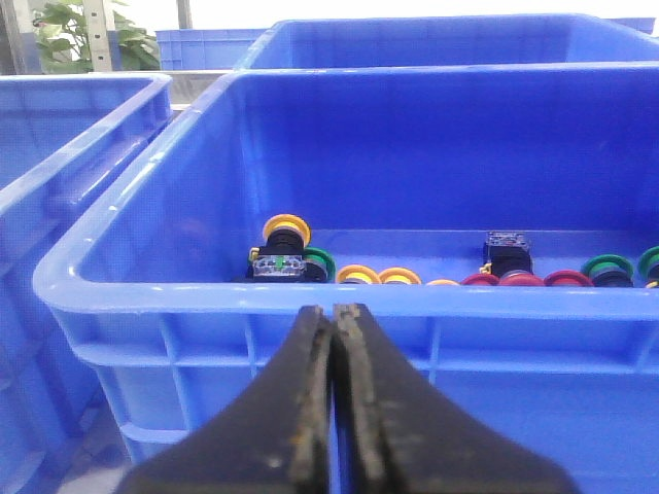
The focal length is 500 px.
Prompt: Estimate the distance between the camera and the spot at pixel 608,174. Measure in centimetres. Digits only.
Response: 46.6

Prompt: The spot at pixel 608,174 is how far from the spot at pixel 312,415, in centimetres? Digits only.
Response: 47.5

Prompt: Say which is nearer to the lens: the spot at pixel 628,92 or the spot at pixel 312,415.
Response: spot at pixel 312,415

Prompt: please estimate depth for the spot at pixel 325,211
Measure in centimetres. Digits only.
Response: 50.0

